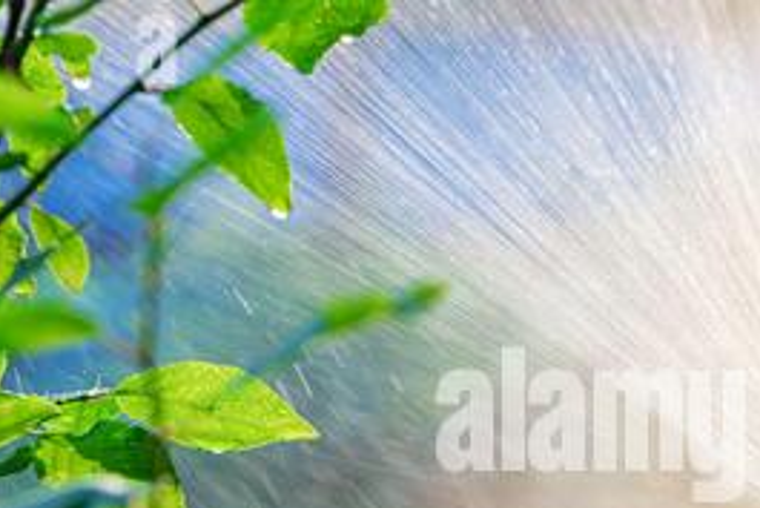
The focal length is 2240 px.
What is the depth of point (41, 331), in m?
0.35
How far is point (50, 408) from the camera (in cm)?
53.3
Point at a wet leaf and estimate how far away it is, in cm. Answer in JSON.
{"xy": [210, 408], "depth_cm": 51.1}
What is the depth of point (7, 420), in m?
0.53
